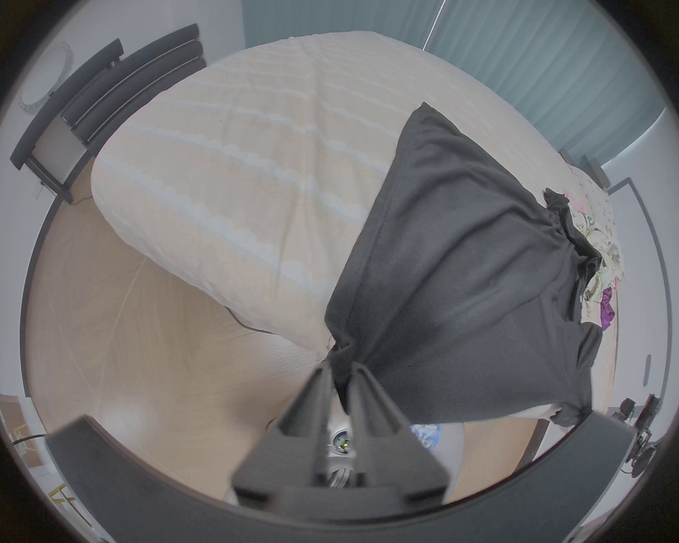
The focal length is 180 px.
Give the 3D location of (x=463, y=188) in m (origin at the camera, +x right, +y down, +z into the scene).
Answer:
(0.155, -0.102, 0.189)

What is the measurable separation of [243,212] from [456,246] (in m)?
0.205

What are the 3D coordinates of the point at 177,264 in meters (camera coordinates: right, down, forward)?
(-0.178, -0.007, 0.162)

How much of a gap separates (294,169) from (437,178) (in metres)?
0.159

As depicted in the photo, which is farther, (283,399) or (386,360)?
(283,399)

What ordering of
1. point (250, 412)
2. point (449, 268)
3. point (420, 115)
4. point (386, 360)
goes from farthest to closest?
1. point (250, 412)
2. point (420, 115)
3. point (449, 268)
4. point (386, 360)

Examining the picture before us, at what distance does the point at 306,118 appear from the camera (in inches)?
7.49

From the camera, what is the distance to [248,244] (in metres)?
0.144

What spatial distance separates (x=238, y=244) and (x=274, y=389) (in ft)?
1.700

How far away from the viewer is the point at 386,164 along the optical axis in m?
0.187

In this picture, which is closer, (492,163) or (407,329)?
(407,329)

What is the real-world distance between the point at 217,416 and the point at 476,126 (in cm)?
105.4

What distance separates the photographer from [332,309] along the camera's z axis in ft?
0.449

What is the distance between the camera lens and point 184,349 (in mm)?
455

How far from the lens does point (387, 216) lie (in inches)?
6.27

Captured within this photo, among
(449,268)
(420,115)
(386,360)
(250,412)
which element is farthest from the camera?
(250,412)

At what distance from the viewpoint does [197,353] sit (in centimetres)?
46.1

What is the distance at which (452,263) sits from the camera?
0.157m

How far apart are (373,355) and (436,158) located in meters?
0.237

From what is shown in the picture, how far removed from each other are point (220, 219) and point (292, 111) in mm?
178

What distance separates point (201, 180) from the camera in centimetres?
15.0

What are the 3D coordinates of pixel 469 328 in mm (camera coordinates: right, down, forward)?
(125, 55, 148)

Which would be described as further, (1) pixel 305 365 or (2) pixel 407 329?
(1) pixel 305 365
